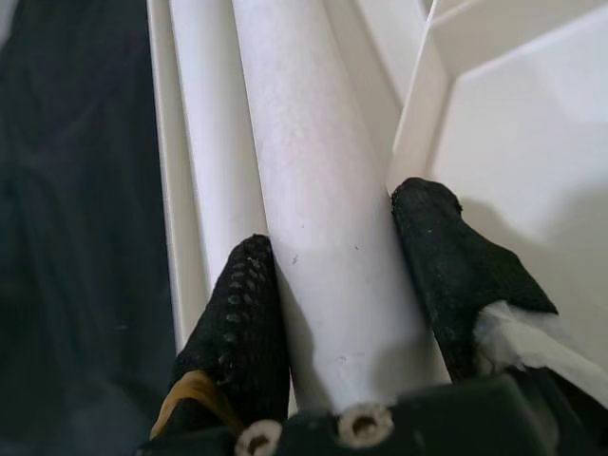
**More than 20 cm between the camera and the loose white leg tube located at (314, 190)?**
no

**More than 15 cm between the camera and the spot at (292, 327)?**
no

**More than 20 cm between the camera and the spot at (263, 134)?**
no

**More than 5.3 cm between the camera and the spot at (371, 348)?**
yes

